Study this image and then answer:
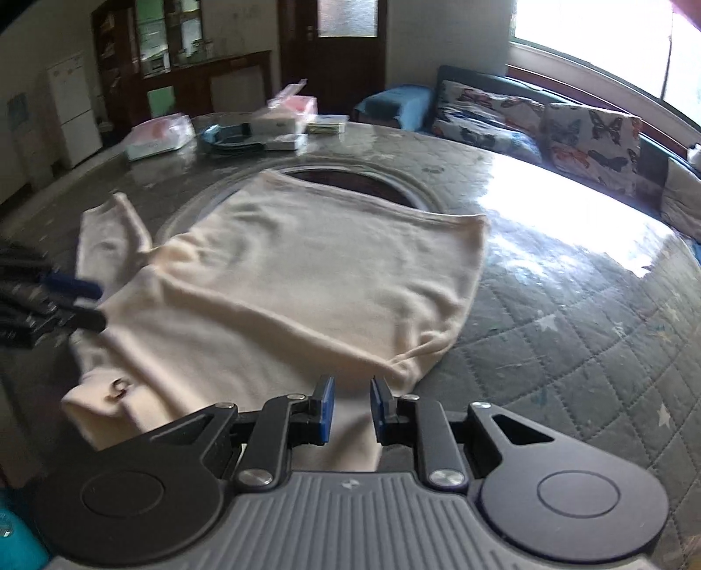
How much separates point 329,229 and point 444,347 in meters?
0.170

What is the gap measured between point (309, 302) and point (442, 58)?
2089mm

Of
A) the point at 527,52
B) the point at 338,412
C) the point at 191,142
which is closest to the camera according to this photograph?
the point at 338,412

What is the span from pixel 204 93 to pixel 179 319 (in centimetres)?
278.6

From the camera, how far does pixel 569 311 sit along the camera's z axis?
241 millimetres

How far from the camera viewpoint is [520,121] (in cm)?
141.4

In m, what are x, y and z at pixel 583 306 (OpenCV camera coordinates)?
(0.214, 0.003, 0.245)

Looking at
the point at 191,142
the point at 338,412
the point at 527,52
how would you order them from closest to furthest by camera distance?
the point at 338,412, the point at 191,142, the point at 527,52

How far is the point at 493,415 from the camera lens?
8.1cm

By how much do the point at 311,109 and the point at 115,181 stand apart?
1.274ft

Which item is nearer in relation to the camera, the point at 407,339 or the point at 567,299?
the point at 407,339

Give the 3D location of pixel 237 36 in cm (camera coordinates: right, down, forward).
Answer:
(-91.6, -214.1, 182.7)

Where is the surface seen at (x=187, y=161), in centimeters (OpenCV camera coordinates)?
(-27.8, -24.2, 46.4)

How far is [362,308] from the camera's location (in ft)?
0.779

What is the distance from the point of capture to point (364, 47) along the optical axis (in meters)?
1.803

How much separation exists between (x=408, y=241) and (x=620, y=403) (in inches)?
9.36

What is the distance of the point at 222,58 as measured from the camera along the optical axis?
1630mm

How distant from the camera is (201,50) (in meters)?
1.816

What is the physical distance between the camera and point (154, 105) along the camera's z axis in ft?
8.849

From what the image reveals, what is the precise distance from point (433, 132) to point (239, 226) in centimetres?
149.6

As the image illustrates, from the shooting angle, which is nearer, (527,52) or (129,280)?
(129,280)

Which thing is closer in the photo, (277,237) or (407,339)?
(407,339)

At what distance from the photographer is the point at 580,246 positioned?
1.017 ft
